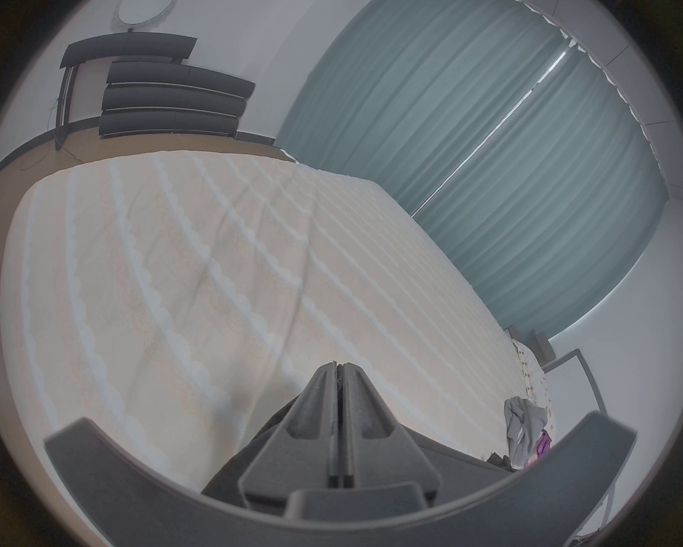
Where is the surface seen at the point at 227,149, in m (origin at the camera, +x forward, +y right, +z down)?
(1.146, -0.889, -0.976)

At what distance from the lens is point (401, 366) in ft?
0.884

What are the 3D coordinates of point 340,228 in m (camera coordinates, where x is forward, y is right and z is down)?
(0.422, -0.001, -0.105)

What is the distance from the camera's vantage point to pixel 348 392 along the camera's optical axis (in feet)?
0.223

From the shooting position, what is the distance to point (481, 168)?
3.207ft

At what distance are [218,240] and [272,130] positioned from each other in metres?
2.049

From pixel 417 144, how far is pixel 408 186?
0.328m

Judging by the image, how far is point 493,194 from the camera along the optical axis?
100.2cm

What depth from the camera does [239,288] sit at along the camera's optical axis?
19.6 cm

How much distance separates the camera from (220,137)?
3.964 feet

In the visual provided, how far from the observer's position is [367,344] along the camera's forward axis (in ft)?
0.845

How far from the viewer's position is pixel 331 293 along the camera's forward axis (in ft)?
0.907

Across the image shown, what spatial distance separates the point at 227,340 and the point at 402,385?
0.242 meters

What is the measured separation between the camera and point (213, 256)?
0.197 m

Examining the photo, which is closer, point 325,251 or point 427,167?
point 325,251

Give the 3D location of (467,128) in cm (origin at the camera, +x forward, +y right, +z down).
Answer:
(91.5, 88.4, -101.0)

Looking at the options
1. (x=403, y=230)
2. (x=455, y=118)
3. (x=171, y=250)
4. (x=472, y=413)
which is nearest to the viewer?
(x=171, y=250)

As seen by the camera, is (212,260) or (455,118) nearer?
(212,260)

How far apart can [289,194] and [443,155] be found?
128.1 cm

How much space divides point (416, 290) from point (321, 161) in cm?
155.6

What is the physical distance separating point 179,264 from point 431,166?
58.97 inches

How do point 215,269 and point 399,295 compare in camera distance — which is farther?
point 399,295

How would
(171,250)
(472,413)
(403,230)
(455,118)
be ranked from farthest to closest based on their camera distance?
(455,118), (403,230), (472,413), (171,250)
